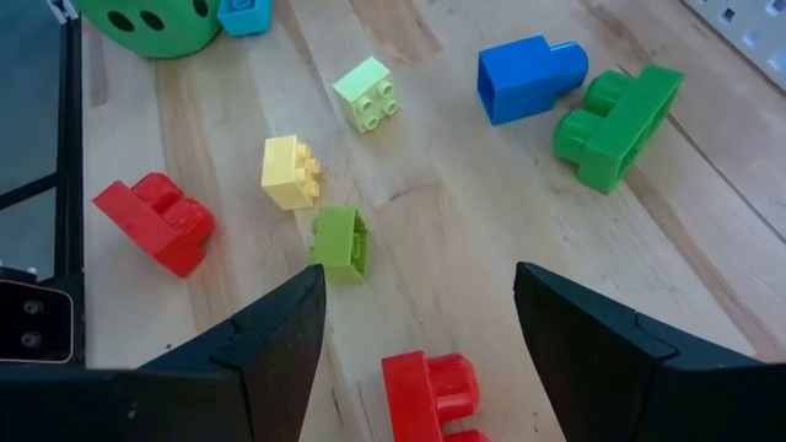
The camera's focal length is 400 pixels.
Prompt: Suppose the small red building brick located at column 167, row 222 and the green brick located at column 604, row 133 swapped positions. From the camera's view, which side of the small red building brick located at column 167, row 222 would the green brick located at column 604, row 133 sit on, right or left?
Response: Left.

Prompt: On a round trip from its current spot to the green brick located at column 604, row 133 and back, does the gripper's return leg head left in the camera view?
Response: Yes.

